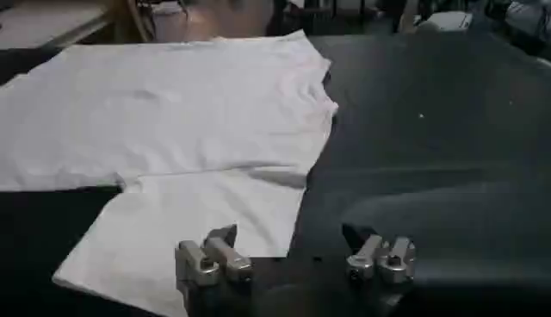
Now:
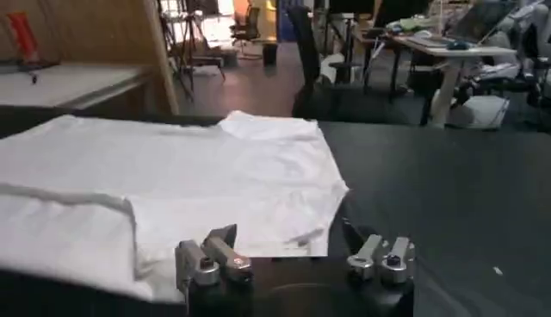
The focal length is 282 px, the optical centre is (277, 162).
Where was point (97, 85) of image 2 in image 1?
[67, 25]
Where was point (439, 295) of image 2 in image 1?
[382, 133]
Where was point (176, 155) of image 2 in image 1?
[175, 74]
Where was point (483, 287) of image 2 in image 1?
[410, 126]
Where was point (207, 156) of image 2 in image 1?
[203, 72]
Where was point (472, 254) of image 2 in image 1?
[406, 111]
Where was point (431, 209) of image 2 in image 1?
[382, 89]
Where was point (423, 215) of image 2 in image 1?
[376, 93]
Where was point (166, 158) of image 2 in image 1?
[167, 77]
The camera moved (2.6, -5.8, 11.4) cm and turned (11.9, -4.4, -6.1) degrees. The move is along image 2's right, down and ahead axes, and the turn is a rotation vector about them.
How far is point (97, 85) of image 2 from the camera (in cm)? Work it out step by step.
Same point in image 1: (67, 25)
Lens distortion: small
With the camera's turn undone = (67, 25) rotated by (-11.9, 4.4, 6.1) degrees = (124, 79)
Disparity in x = 124 − 97 = 27 px
Pixels from centre = 124 − 277 = -153 px
Depth = (focal length × move right − pixels from centre × move ahead) ÷ disparity = (282 × 2.6 − (-153) × 11.4) ÷ 27 = (733.2 − (-1744.2)) ÷ 27 = 2477.4 ÷ 27 = 91.8 cm
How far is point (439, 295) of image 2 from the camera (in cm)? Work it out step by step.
Same point in image 1: (382, 133)
Lens distortion: small
With the camera's turn undone = (382, 133) rotated by (-11.9, 4.4, 6.1) degrees = (407, 205)
Disparity in y = 205 − 295 = -90 px
Pixels from centre = 205 − 162 = 43 px
Depth = (focal length × move down − pixels from centre × move ahead) ÷ disparity = (282 × (-5.8) − 43 × 11.4) ÷ (-90) = (-1635.6 − 490.2) ÷ (-90) = -2125.8 ÷ (-90) = 23.6 cm
